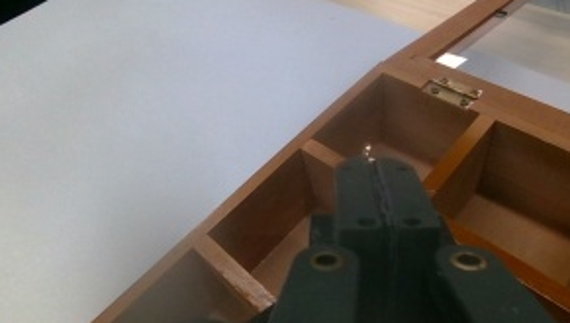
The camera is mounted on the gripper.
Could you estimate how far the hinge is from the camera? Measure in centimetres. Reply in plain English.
19.9 cm, roughly.
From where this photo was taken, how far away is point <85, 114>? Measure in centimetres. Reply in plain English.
Roughly 33.7 cm.
